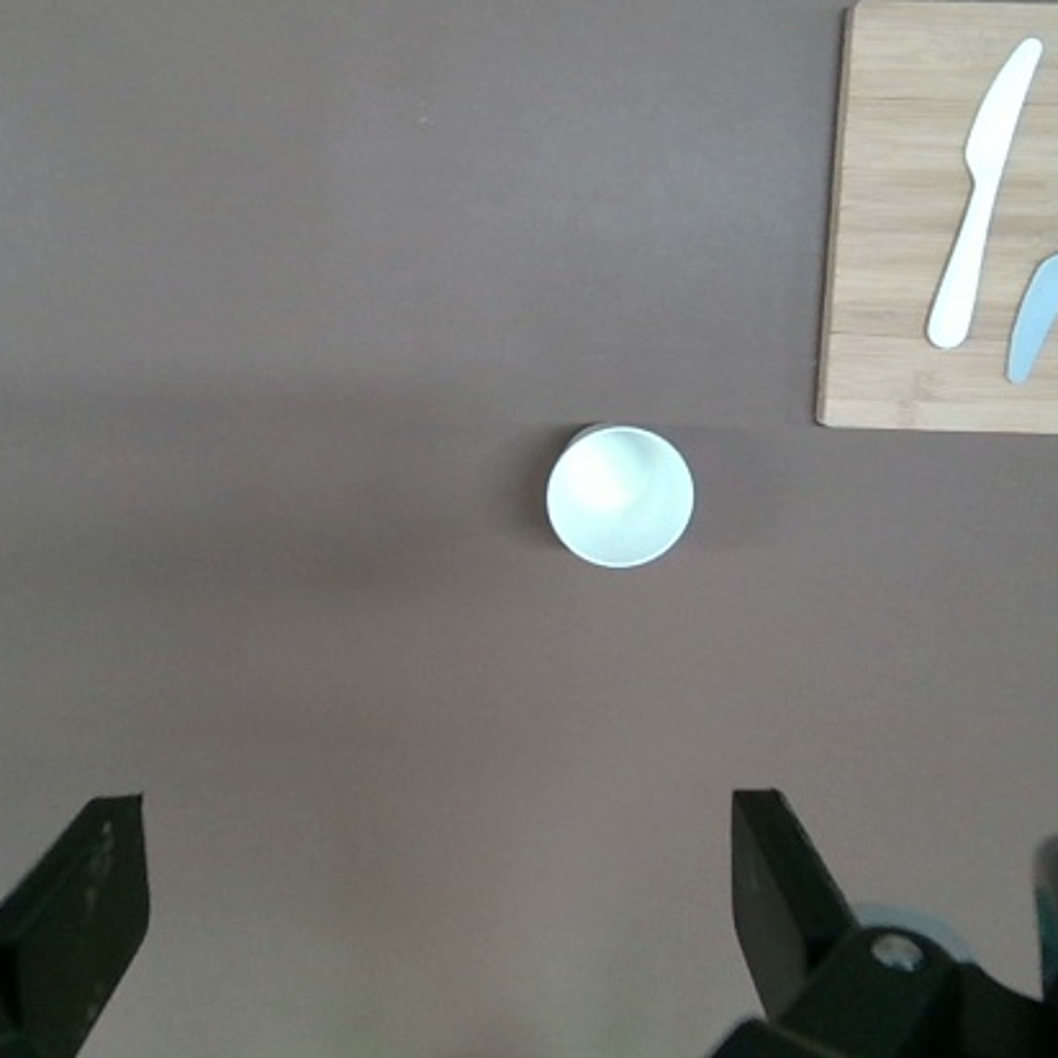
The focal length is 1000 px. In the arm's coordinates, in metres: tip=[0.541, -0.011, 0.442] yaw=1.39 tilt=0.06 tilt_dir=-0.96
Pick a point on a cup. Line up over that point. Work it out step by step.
Cup: pixel (620, 486)
Spot straight below the gripper: (512, 425)
Offset right in the image ≈ 0.061 m
Offset up in the image ≈ -0.027 m
Image right, in the arm's axes = (cos(yaw), sin(yaw)) = (cos(1.39), sin(1.39)) = (0.180, 0.984)
Image up, in the arm's axes = (-sin(yaw), cos(yaw)) = (-0.984, 0.180)
Move = offset right · image right + offset up · image up = 0.061 · (0.180, 0.984) + (-0.027) · (-0.984, 0.180) = (0.038, 0.055) m
Target = tip + move = (0.541, -0.011) + (0.038, 0.055) = (0.579, 0.044) m
Distance to move = √(0.038² + 0.055²) = 0.067 m
Already lined up (within 0.02 m)? 0.067 ≥ 0.02, so no
